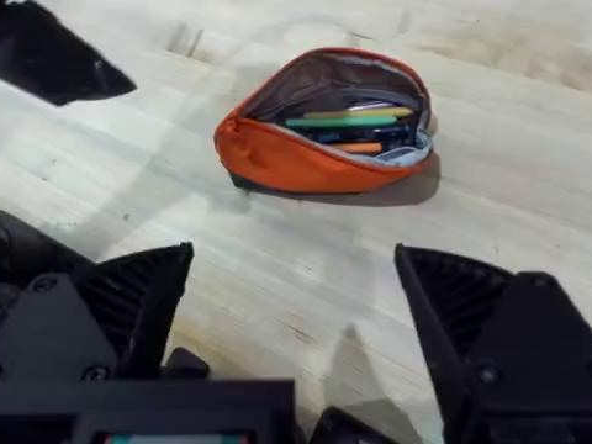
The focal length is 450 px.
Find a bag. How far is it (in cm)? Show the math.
Pixel: (296, 167)
Edges: (326, 47), (326, 202)
Size in pixels = 202 - 47 = 155 px
Physical size ≈ 16.0 cm
Distance from the camera = focal length · physical size / size in pixels = 450 · 16.0 / 155 = 46.5 cm
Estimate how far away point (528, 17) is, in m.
0.481
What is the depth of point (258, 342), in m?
0.466
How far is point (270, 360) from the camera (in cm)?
45.7
